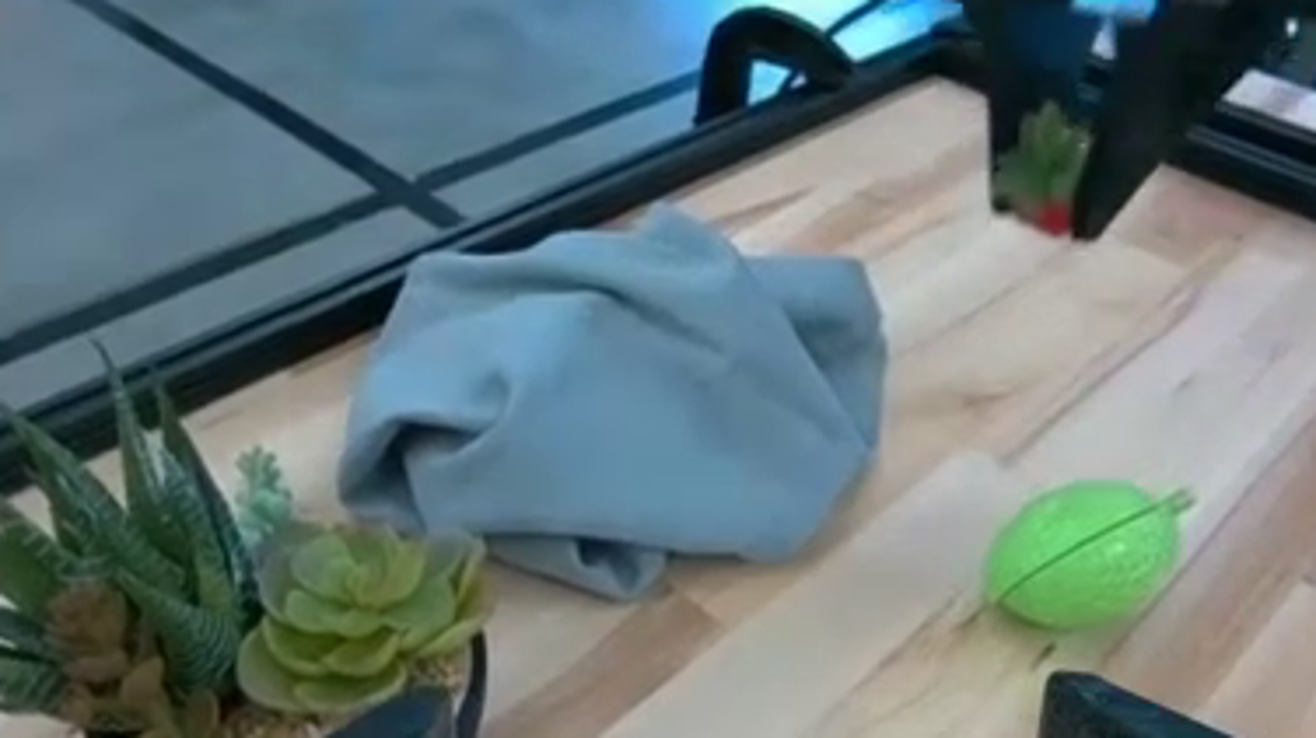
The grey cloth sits 39.3 cm from the camera.
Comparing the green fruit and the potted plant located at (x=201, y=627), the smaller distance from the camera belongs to the potted plant.
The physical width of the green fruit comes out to 6.0 cm.
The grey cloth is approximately 20.2 cm in width.
